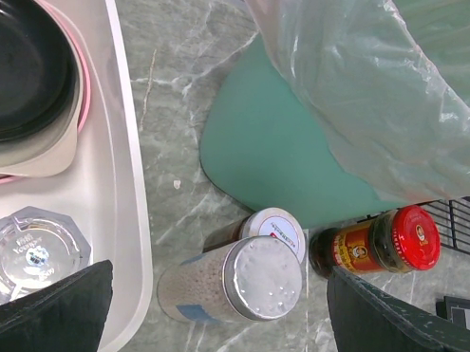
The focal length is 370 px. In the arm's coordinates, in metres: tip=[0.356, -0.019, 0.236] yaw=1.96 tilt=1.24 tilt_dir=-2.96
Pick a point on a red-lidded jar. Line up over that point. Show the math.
Red-lidded jar: at (398, 242)
Spot straight below the gripper: (121, 304)
Offset right in the image ≈ 0.238 m
Offset up in the image ≈ 0.066 m
Image right, in the arm's axes = (cos(yaw), sin(yaw)) = (cos(1.96), sin(1.96)) = (-0.379, 0.925)
Image up, in the arm's axes = (-sin(yaw), cos(yaw)) = (-0.925, -0.379)
Move = offset right × image right + offset up × image up = 0.238 × (-0.379, 0.925) + 0.066 × (-0.925, -0.379) = (-0.151, 0.195) m
Goal = tip + move = (0.356, -0.019) + (-0.151, 0.195) = (0.205, 0.176) m
Distance to move = √((-0.151)² + 0.195²) = 0.247 m
Lined up to begin with (within 0.02 m)? 0.247 ≥ 0.02, so no
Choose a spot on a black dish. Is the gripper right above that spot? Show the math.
Black dish: at (3, 73)
Spot straight below the gripper: (121, 304)
Offset right in the image ≈ -0.110 m
Offset up in the image ≈ 0.182 m
Image right, in the arm's axes = (cos(yaw), sin(yaw)) = (cos(1.96), sin(1.96)) = (-0.379, 0.925)
Image up, in the arm's axes = (-sin(yaw), cos(yaw)) = (-0.925, -0.379)
Move = offset right × image right + offset up × image up = -0.110 × (-0.379, 0.925) + 0.182 × (-0.925, -0.379) = (-0.127, -0.171) m
Goal = tip + move = (0.356, -0.019) + (-0.127, -0.171) = (0.229, -0.190) m
Distance to move = √((-0.127)² + (-0.171)²) = 0.213 m
Lined up (within 0.02 m)? 0.213 ≥ 0.02, so no
